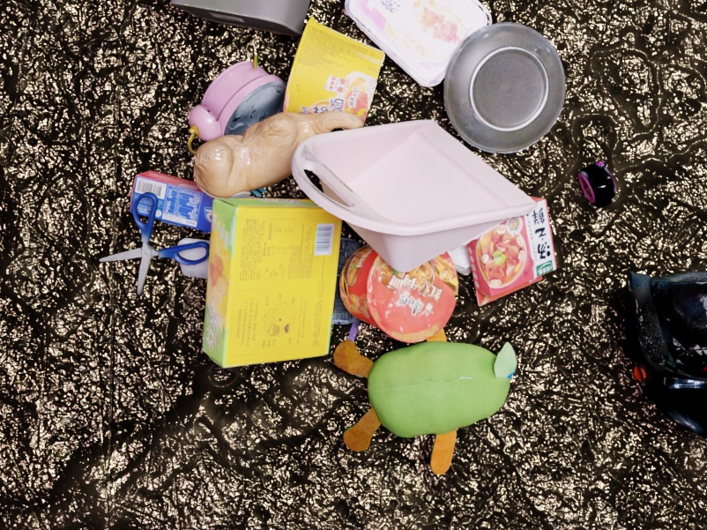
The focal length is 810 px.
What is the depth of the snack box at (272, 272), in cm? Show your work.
Opposite edges: (266, 198), (266, 363)
Actual span ≈ 21.6 cm
Span in pixels = 363 - 198 = 165 px
Depth = focal length · actual span / span in pixels = 810 · 21.6 / 165 = 106.0 cm
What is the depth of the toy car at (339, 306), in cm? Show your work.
Opposite edges: (348, 238), (344, 325)
Actual span ≈ 12.1 cm
Span in pixels = √((348 - 344)² + (325 - 238)²) = 87 px
Depth = focal length · actual span / span in pixels = 810 · 12.1 / 87 = 112.7 cm
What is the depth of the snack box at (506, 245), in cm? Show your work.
Opposite edges: (470, 266), (552, 230)
Actual span ≈ 12.0 cm
Span in pixels = √((552 - 470)² + (266 - 230)²) = 90 px
Depth = focal length · actual span / span in pixels = 810 · 12.0 / 90 = 108.0 cm
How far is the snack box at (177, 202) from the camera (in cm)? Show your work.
Opposite edges: (130, 203), (213, 203)
Actual span ≈ 11.5 cm
Span in pixels = 213 - 130 = 83 px
Depth = focal length · actual span / span in pixels = 810 · 11.5 / 83 = 112.2 cm
